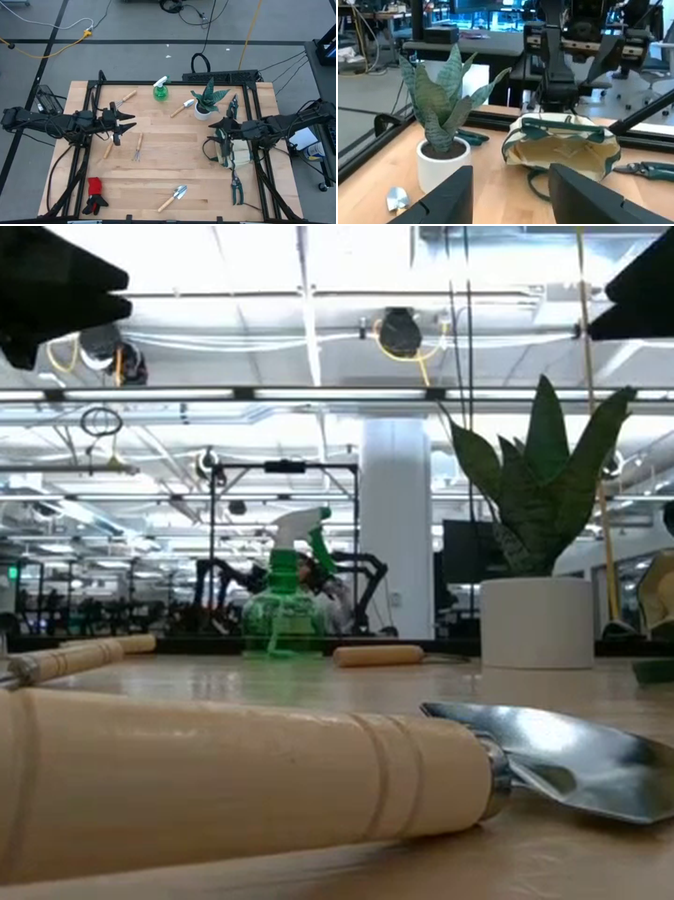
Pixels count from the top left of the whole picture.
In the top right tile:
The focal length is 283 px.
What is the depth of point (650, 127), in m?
0.790
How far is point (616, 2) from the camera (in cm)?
39.6
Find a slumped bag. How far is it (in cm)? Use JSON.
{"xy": [561, 143], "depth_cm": 52.9}
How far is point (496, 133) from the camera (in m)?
0.720
